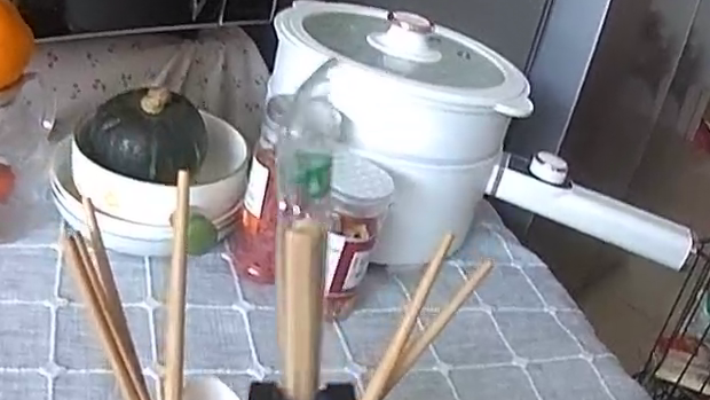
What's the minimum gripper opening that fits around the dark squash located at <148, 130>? 0.099 m
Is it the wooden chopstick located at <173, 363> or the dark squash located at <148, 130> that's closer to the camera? The wooden chopstick
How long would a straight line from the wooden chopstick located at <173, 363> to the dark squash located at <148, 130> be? 0.327 m
